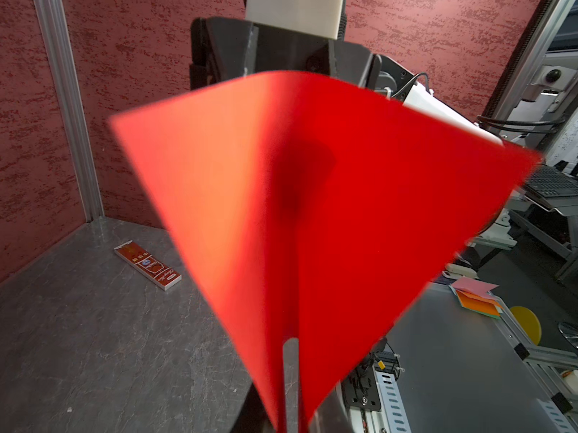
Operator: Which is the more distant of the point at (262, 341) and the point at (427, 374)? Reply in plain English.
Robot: Of the point at (262, 341) and the point at (427, 374), the one sitting further away is the point at (427, 374).
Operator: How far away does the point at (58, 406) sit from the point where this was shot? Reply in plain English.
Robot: The range from the camera to the point at (58, 406) is 37.9cm.
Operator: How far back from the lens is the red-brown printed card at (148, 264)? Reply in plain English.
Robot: Seen from the camera, the red-brown printed card at (148, 264) lies at a depth of 62.5cm.
